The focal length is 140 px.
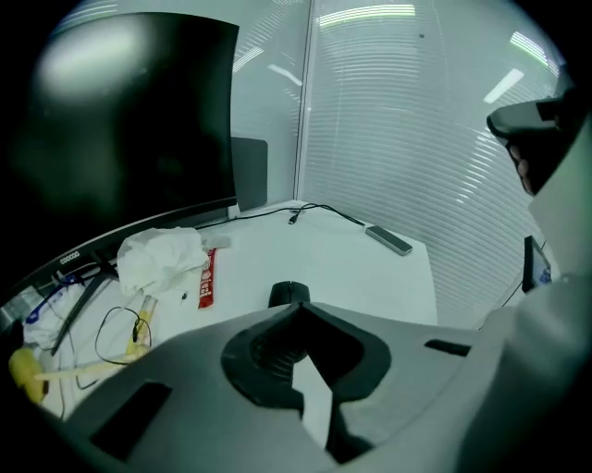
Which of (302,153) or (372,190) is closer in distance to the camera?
(372,190)

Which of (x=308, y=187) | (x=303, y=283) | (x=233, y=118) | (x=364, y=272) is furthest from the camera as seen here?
(x=308, y=187)

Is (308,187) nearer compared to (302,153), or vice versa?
(302,153)

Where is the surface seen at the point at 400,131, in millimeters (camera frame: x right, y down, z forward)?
(370, -376, 368)

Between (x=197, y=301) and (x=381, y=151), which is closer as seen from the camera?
(x=197, y=301)

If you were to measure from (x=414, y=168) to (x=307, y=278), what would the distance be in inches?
21.11

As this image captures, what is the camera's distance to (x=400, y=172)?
425 mm

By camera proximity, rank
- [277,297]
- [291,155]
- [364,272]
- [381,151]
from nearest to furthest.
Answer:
[277,297]
[364,272]
[381,151]
[291,155]

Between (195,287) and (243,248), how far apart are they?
0.444ft

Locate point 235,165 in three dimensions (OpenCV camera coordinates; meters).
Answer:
(-0.190, -0.211, 0.379)

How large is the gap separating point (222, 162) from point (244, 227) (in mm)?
218

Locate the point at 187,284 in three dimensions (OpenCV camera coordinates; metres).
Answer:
(-0.197, 0.088, 0.203)

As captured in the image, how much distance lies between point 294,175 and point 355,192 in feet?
1.000

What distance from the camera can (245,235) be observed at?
36.4 centimetres

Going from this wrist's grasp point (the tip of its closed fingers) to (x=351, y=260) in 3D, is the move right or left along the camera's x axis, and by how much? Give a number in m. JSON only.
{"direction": "right", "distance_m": 0.116}

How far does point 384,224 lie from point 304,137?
1.761 feet

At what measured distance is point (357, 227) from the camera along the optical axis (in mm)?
464

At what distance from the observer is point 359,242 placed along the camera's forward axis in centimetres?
38.1

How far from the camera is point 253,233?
14.92 inches

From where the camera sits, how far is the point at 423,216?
1.395 feet

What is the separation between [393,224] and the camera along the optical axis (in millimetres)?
508

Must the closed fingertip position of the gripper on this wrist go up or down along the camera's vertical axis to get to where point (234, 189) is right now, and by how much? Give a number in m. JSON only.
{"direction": "up", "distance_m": 0.140}

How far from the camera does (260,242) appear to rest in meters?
0.343

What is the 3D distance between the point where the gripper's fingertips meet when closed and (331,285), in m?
0.149

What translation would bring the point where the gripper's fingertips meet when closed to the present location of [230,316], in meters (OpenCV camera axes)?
(-0.105, 0.065, 0.064)

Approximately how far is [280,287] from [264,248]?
0.145 metres

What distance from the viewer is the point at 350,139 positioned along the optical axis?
48.7 cm
